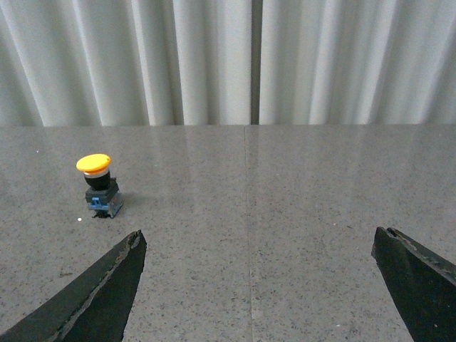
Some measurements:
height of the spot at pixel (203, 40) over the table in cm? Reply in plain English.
Measured up from the table, the spot at pixel (203, 40) is at 17.5 cm.
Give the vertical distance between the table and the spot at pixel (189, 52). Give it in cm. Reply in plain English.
Relative to the table, the height of the spot at pixel (189, 52) is 15.3 cm.
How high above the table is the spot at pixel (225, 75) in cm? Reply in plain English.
The spot at pixel (225, 75) is 10.3 cm above the table.
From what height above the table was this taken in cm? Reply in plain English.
The camera is 23.2 cm above the table.
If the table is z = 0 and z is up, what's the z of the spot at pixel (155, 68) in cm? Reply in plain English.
The spot at pixel (155, 68) is 12.1 cm above the table.
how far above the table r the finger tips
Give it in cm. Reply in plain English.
The tool tip's height over the table is 16.2 cm.
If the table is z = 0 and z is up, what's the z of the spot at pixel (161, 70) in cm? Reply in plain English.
Relative to the table, the height of the spot at pixel (161, 70) is 11.5 cm.
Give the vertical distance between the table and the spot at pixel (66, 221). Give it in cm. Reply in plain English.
Measured up from the table, the spot at pixel (66, 221) is at 0.0 cm.
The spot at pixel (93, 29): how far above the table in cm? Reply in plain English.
The spot at pixel (93, 29) is 20.1 cm above the table.
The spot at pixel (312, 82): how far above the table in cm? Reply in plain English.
Relative to the table, the height of the spot at pixel (312, 82) is 8.6 cm.
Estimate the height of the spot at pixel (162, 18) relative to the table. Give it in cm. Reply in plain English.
The spot at pixel (162, 18) is 21.7 cm above the table.
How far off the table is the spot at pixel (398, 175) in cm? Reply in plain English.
Measured up from the table, the spot at pixel (398, 175) is at 0.0 cm.
